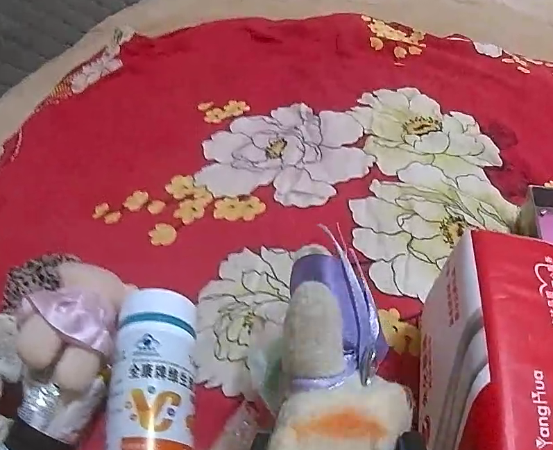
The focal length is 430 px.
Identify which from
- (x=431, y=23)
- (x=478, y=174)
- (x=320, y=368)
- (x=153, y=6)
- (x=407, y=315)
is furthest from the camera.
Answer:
(x=153, y=6)

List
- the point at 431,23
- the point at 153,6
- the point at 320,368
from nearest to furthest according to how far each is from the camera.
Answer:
the point at 320,368
the point at 431,23
the point at 153,6

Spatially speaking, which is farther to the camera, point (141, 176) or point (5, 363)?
point (141, 176)

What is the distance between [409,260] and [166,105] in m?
0.35

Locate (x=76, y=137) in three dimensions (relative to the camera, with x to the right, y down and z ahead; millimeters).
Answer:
(-239, -116, 468)

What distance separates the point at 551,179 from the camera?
34.9cm

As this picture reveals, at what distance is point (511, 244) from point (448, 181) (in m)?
0.18

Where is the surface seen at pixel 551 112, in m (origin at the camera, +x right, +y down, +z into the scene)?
(0.323, -0.160, 0.434)

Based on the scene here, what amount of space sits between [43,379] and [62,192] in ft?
0.79

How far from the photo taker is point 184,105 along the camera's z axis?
47.9 cm

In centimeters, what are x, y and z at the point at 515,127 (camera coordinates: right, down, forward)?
(25.2, -12.1, 40.8)

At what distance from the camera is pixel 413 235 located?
0.969 ft

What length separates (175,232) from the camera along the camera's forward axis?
326 millimetres

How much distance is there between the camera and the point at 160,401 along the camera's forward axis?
0.625 feet

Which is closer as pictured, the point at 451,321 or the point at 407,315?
the point at 451,321

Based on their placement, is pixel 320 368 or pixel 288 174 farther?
pixel 288 174

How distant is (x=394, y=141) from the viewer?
391 millimetres

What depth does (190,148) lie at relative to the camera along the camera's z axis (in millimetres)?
413

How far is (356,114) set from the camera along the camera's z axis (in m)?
0.43

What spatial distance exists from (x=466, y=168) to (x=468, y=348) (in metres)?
0.25

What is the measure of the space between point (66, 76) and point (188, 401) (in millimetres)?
615

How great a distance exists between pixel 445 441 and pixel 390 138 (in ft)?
1.00

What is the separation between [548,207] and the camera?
0.30 meters
